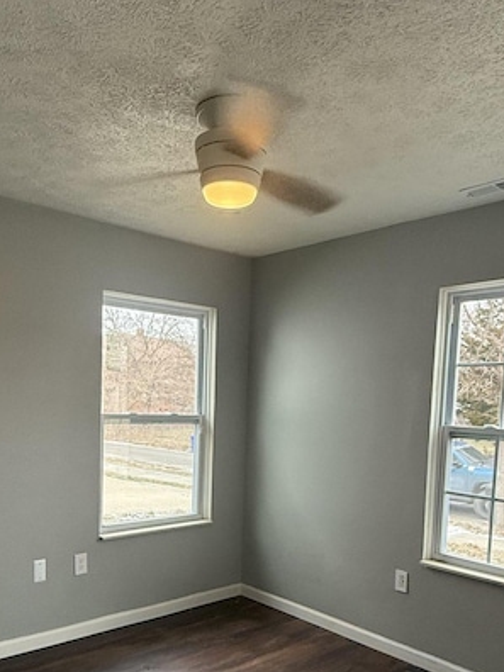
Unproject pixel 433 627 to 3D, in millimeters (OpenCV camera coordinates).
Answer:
(1001, 1623, 3112)

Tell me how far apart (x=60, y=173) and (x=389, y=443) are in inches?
89.5

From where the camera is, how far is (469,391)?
330 centimetres

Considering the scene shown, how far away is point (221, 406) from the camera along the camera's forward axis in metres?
4.19

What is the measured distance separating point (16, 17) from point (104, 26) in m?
0.24

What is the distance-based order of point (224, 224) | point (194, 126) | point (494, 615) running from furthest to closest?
point (224, 224) > point (494, 615) > point (194, 126)

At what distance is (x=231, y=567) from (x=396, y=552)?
1357 millimetres

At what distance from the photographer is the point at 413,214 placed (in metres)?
3.50

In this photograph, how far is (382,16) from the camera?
1806mm

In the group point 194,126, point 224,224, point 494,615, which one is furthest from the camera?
point 224,224

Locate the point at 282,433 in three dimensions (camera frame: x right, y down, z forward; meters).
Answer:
(0.20, 0.72, 4.09)

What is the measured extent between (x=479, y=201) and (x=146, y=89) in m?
1.87

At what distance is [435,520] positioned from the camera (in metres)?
3.28

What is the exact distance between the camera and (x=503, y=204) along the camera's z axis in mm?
3264

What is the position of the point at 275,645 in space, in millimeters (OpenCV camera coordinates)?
(146, 1870, 3288)

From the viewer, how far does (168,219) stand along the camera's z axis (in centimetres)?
357

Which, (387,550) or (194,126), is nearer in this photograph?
(194,126)

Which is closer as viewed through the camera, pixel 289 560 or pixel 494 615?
pixel 494 615

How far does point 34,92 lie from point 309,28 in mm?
944

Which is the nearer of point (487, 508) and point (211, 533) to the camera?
point (487, 508)

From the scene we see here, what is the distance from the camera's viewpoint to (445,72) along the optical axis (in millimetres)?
2090

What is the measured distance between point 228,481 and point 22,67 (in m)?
2.96

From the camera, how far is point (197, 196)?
3.18 m
